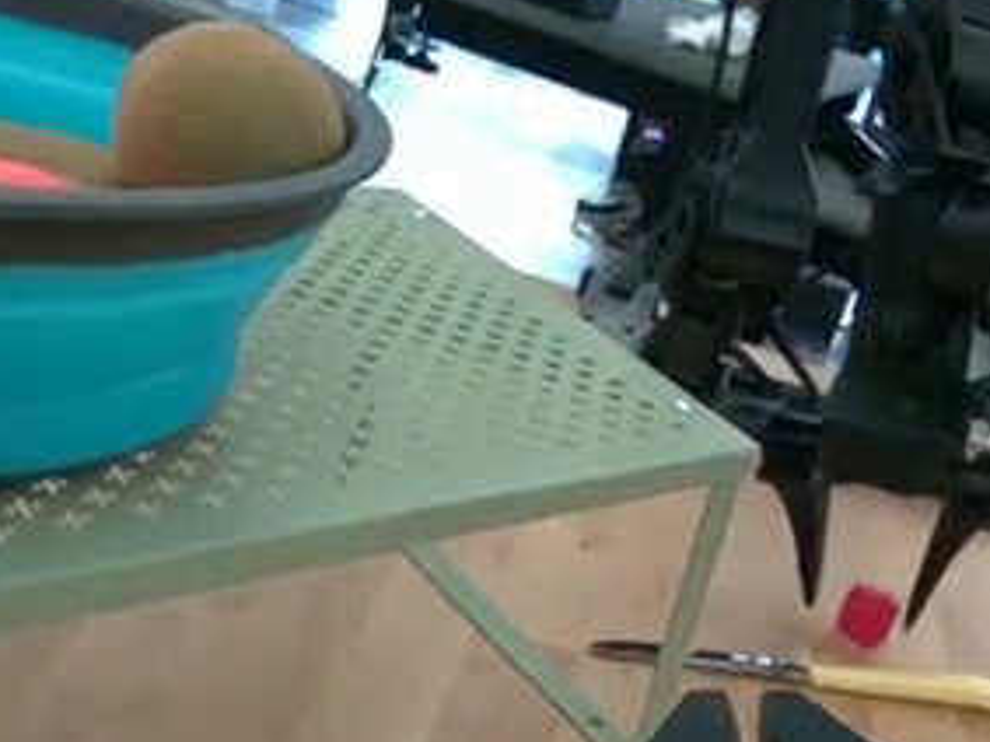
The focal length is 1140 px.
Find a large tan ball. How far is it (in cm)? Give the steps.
Location: (232, 117)
Endpoints: (117, 112), (329, 92)
Apparent size = √((329 − 117)² + (112 − 92)²) = 213 px
True size ≈ 4.8 cm
Depth = focal length × true size / apparent size = 1140 × 4.8 / 213 = 25.7 cm
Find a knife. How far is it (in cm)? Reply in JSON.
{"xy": [981, 694], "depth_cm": 55.2}
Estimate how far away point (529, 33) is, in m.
1.15
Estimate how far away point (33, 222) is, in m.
0.18
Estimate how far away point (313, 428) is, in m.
0.30
